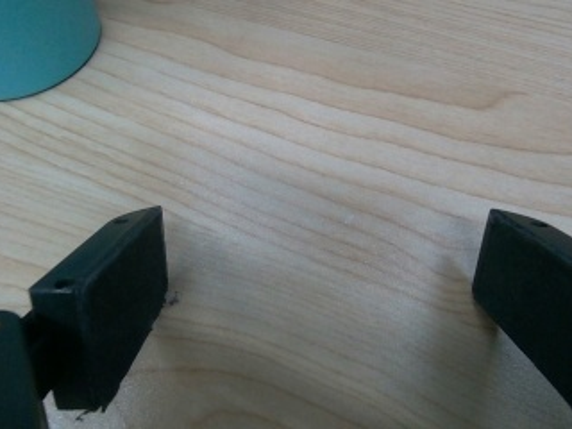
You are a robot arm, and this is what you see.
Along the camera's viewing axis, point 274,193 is 5 inches out.
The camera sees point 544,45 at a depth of 6 inches.
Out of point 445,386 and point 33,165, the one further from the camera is point 33,165.
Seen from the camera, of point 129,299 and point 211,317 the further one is point 211,317.
